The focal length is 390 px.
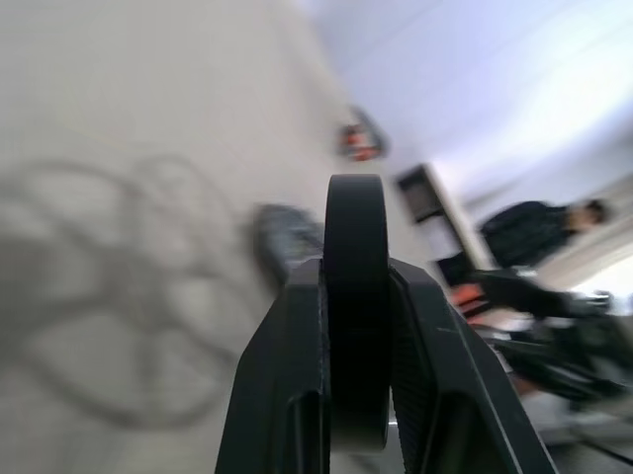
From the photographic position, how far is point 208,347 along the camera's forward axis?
0.472 feet

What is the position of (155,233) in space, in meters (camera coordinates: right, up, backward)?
(-0.061, 0.001, -0.148)

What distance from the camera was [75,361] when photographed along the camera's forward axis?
10.2 cm

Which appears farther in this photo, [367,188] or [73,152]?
[73,152]

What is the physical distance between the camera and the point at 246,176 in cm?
23.0

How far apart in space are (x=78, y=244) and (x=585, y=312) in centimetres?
28.5

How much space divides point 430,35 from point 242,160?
0.84m

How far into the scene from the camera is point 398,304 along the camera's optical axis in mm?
75

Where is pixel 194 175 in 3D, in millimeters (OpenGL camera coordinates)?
(-58, 29, -186)

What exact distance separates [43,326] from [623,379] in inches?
11.27

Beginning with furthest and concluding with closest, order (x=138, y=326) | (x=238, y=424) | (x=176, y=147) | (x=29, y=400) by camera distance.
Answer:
1. (x=176, y=147)
2. (x=138, y=326)
3. (x=29, y=400)
4. (x=238, y=424)

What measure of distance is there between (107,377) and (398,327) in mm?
84

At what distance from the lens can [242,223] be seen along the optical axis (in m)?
0.20

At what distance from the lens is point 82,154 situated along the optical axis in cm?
13.4

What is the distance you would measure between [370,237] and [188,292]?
0.09 m

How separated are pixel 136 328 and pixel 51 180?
5.4cm

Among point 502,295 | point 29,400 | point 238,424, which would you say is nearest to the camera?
point 238,424

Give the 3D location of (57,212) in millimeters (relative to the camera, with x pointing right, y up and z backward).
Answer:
(-79, 7, -117)

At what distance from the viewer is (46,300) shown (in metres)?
0.10

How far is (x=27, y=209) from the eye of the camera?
10.9 centimetres

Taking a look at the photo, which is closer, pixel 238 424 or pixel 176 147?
pixel 238 424

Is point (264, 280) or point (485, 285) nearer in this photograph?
point (264, 280)

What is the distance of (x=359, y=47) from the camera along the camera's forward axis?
0.85 metres
